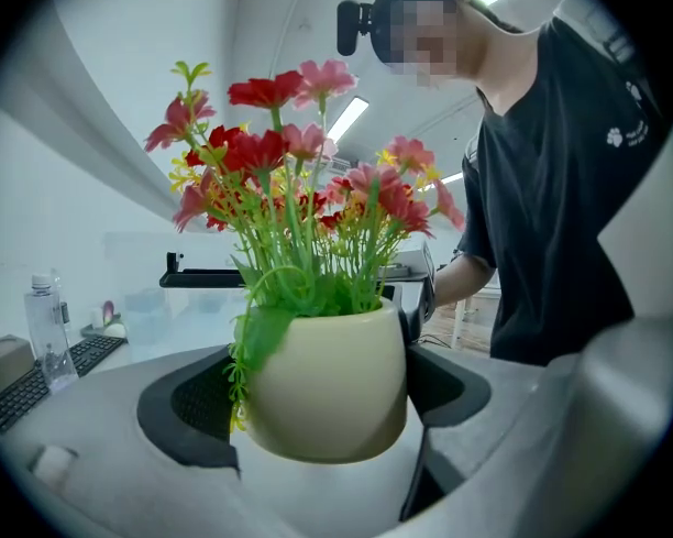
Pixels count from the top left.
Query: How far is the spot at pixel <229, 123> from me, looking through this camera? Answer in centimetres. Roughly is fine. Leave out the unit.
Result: 168
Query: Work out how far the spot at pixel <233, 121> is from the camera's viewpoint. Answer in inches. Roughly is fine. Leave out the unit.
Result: 67
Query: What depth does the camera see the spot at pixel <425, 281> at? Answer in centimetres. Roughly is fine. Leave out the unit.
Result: 18
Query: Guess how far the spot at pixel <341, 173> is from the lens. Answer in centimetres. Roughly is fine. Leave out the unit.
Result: 304
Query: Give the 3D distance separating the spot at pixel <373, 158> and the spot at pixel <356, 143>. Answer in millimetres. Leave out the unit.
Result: 601
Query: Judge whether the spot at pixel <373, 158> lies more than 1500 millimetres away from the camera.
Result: yep
